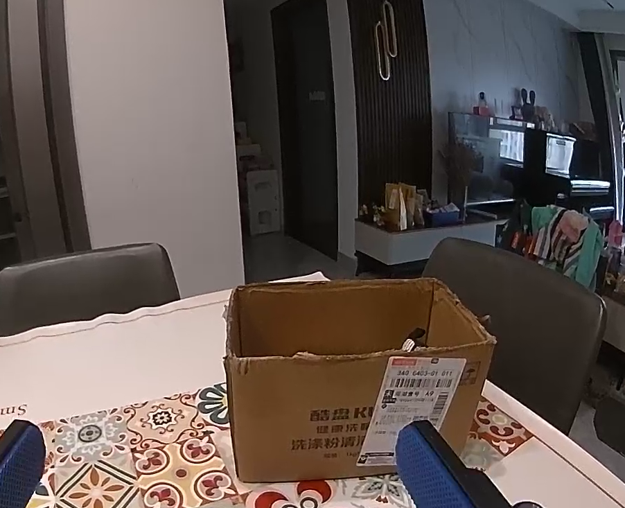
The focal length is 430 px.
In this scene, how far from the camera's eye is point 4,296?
64.9 cm

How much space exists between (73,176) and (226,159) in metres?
0.572

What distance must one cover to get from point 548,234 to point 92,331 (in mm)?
1393

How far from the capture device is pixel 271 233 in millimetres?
3972

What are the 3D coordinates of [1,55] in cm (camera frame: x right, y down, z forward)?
(-116.8, -85.8, 123.6)

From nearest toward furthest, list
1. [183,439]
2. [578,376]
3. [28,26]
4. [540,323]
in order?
[183,439]
[578,376]
[540,323]
[28,26]

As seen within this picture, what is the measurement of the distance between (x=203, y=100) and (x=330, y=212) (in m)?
1.868

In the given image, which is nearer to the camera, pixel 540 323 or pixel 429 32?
pixel 540 323

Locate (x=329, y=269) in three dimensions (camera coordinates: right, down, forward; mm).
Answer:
(122, 112, 3060)

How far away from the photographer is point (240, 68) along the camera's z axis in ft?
13.348

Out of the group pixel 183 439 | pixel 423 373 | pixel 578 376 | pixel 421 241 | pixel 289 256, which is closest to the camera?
pixel 423 373

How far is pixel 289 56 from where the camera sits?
340.5 cm

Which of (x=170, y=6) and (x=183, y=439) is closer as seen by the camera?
(x=183, y=439)

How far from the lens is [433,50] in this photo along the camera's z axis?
111.89 inches

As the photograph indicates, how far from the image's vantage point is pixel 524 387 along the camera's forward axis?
21.59 inches

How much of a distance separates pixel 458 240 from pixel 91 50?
4.273ft

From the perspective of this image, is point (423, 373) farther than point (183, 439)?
No

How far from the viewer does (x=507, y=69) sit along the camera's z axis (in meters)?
3.250

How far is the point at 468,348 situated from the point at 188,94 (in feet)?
4.595

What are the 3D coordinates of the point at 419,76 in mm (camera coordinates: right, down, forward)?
(808, -1260, 2806)

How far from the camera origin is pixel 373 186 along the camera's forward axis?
2.862 metres

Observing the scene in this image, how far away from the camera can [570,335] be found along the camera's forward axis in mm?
512

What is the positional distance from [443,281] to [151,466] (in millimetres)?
557
